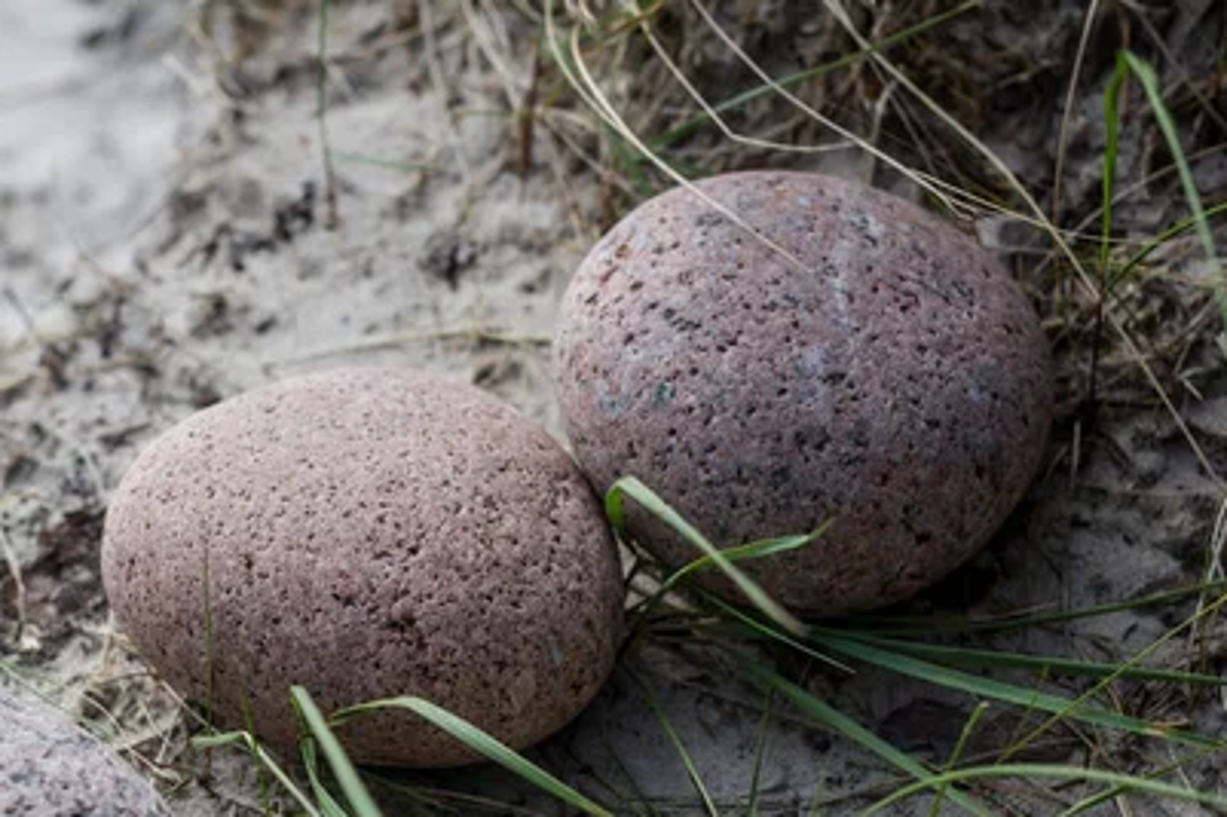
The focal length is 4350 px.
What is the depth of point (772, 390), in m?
0.877
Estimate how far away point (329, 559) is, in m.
0.869
